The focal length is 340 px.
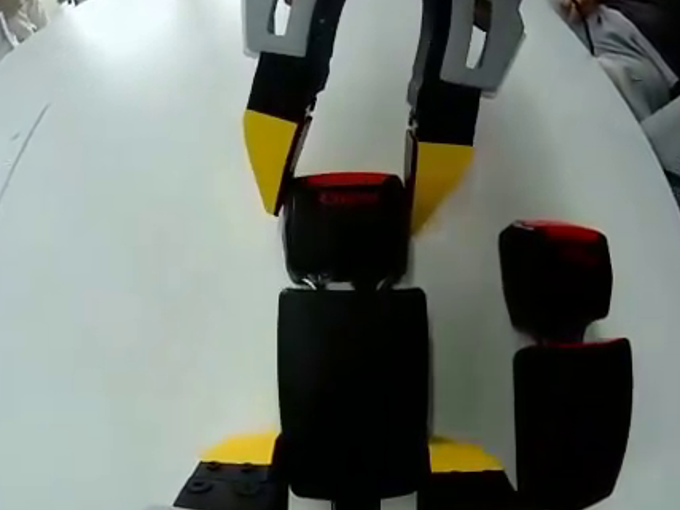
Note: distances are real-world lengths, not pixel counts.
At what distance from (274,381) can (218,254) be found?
0.06m

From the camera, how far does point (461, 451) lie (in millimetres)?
86

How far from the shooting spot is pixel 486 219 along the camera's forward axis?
155mm

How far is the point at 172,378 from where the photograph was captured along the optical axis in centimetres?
12.8

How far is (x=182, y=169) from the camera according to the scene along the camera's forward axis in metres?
0.17

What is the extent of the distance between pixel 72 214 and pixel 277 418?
17.5 centimetres

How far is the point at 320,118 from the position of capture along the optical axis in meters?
0.18

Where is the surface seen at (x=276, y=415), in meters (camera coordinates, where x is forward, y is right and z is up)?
(0.123, -0.026, -0.064)

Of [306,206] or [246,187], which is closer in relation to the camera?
[306,206]

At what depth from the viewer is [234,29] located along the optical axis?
0.23 metres

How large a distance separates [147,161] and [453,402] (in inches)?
8.10

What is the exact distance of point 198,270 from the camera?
0.480 feet

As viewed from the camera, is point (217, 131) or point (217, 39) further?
point (217, 39)

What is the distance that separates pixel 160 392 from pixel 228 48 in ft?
0.78

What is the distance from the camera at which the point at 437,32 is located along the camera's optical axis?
95 mm

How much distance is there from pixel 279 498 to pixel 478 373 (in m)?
0.10

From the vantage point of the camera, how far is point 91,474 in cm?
10.4

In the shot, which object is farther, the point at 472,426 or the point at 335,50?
the point at 335,50

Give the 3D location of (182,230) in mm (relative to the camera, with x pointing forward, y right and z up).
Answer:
(154, -78, 13)

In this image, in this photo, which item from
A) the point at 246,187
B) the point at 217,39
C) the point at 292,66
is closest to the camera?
the point at 292,66

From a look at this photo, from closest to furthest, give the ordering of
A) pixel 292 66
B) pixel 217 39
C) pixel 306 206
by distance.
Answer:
pixel 292 66 → pixel 306 206 → pixel 217 39

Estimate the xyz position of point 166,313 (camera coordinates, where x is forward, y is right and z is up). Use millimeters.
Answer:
(139, -80, -26)

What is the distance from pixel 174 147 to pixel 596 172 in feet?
0.87
